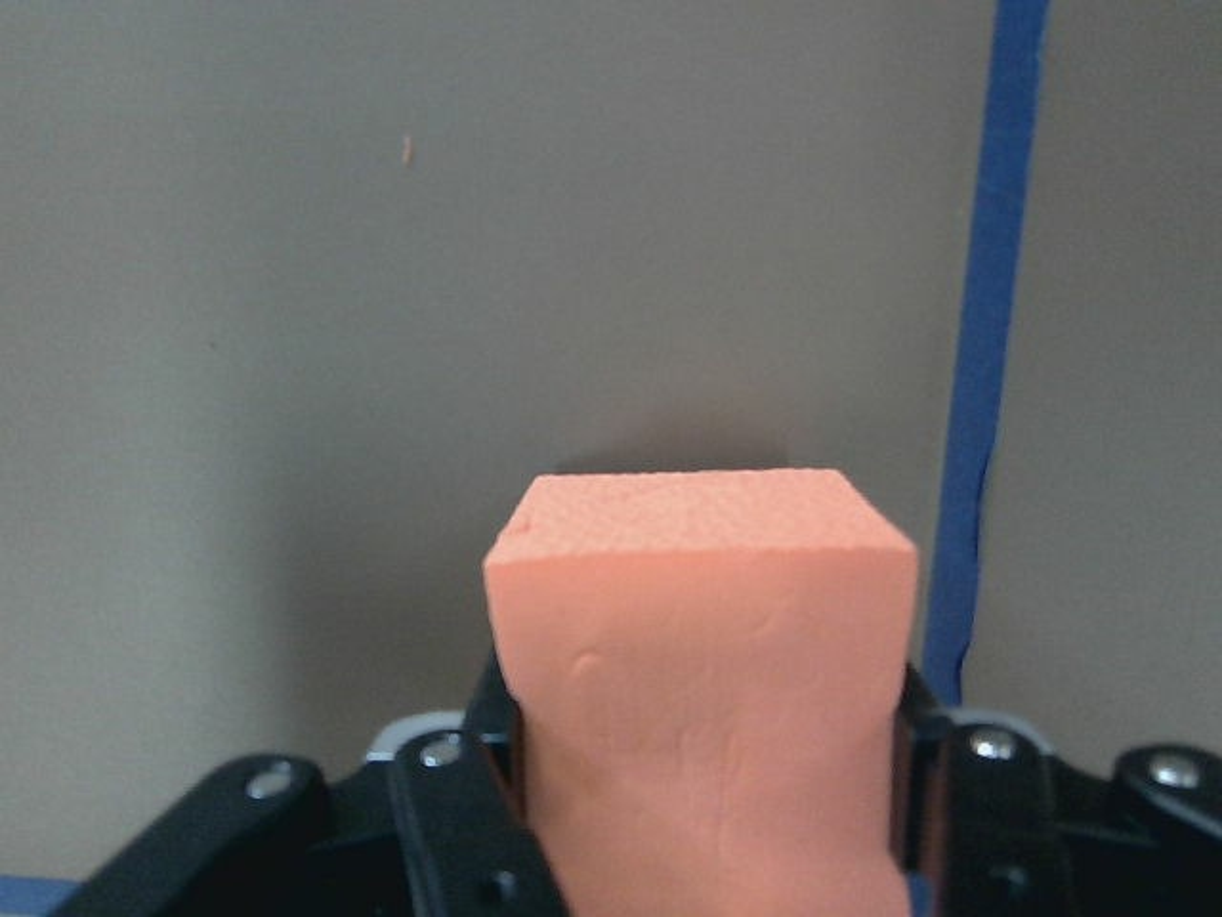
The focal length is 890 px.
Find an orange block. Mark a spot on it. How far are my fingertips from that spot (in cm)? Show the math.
Where the fingertips would meet: at (691, 672), depth ≈ 15.9 cm
Orange block: at (701, 629), depth ≈ 12.1 cm
Forward = object depth - fingertip depth = 12.1 - 15.9 = -3.8 cm
Right of the fingertips ≈ -0.1 cm
Down from the fingertips ≈ -1.5 cm
Total distance = √(forward² + right² + down²) = √((-3.8)² + (-0.1)² + (-1.5)²) = 4.1 cm
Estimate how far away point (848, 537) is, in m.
0.122
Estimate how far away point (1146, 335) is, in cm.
17.2
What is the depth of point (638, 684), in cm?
12.3
